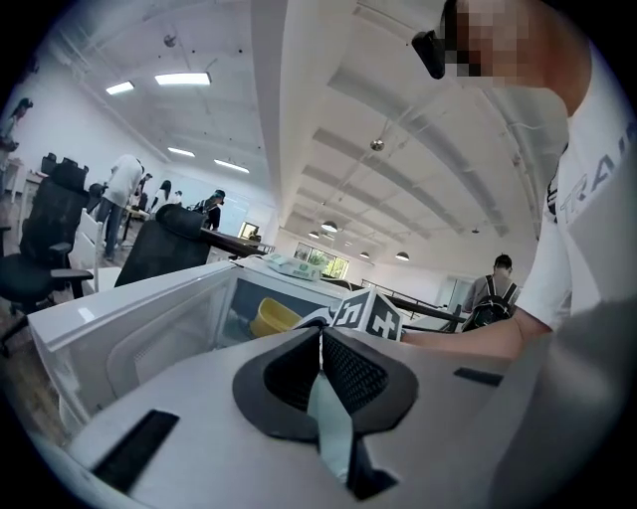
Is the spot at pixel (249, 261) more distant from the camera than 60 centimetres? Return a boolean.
false

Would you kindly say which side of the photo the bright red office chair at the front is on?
The left, but it's black, not red.

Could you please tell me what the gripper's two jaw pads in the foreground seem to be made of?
They seem to be made of a flexible rubber or plastic.

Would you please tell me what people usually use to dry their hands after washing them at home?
A towel.

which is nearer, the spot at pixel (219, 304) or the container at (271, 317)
the spot at pixel (219, 304)

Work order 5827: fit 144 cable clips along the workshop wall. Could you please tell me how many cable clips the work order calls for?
The work order calls for 144 cable clips.

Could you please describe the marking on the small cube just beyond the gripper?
It has a blocky black-and-white pattern, like a printed tracking marker.

